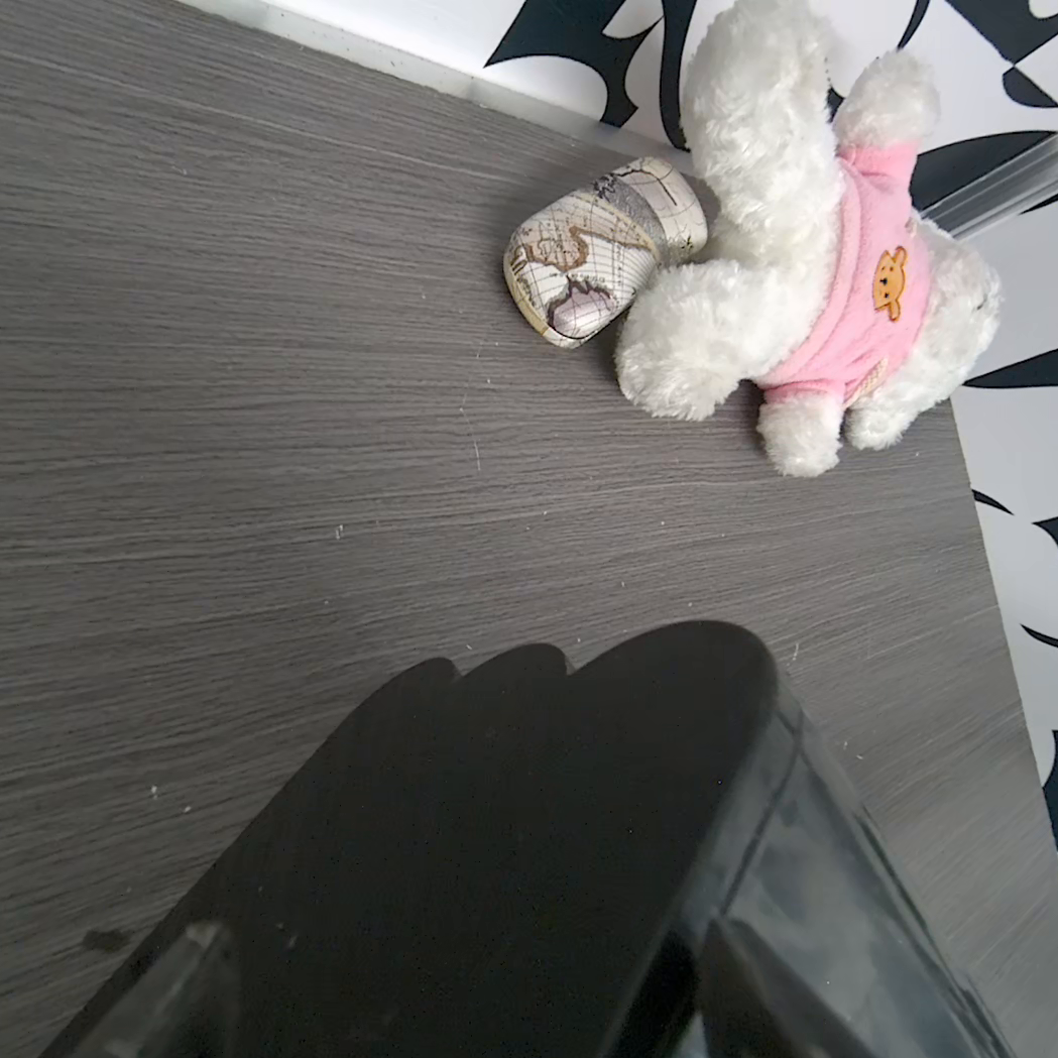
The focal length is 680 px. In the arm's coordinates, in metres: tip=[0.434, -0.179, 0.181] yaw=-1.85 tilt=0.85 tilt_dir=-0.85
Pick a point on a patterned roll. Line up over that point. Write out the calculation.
Patterned roll: at (593, 245)
Spot straight below the gripper: (203, 836)
Gap right in the picture ≈ 0.165 m
Gap up in the picture ≈ 0.259 m
Picture right, in the arm's axes = (cos(yaw), sin(yaw)) = (cos(-1.85), sin(-1.85)) = (-0.276, -0.961)
Picture up, in the arm's axes = (-sin(yaw), cos(yaw)) = (0.961, -0.276)
Move = gap right × picture right + gap up × picture up = 0.165 × (-0.276, -0.961) + 0.259 × (0.961, -0.276) = (0.203, -0.230) m
New position = tip + move = (0.434, -0.179) + (0.203, -0.230) = (0.637, -0.409) m
Length of the move = √(0.203² + (-0.230)²) = 0.307 m
Lined up before the move (within 0.02 m)? 0.307 ≥ 0.02, so no
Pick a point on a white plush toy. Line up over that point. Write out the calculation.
White plush toy: at (835, 300)
Spot straight below the gripper: (203, 836)
Gap right in the picture ≈ 0.314 m
Gap up in the picture ≈ 0.261 m
Picture right, in the arm's axes = (cos(yaw), sin(yaw)) = (cos(-1.85), sin(-1.85)) = (-0.276, -0.961)
Picture up, in the arm's axes = (-sin(yaw), cos(yaw)) = (0.961, -0.276)
Move = gap right × picture right + gap up × picture up = 0.314 × (-0.276, -0.961) + 0.261 × (0.961, -0.276) = (0.164, -0.374) m
New position = tip + move = (0.434, -0.179) + (0.164, -0.374) = (0.598, -0.553) m
Length of the move = √(0.164² + (-0.374)²) = 0.408 m
Lined up before the move (within 0.02 m)? 0.408 ≥ 0.02, so no
